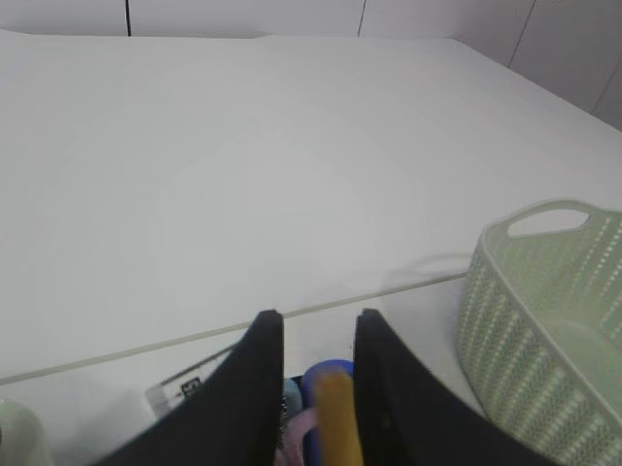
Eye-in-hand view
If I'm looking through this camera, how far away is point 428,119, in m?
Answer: 0.635 meters
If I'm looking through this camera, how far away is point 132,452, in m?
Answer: 0.064 meters
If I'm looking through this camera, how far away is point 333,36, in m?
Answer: 0.869 meters
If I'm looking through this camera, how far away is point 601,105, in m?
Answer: 1.273 meters
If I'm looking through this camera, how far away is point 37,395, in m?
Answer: 0.260 meters
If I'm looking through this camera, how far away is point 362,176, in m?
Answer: 0.495 meters
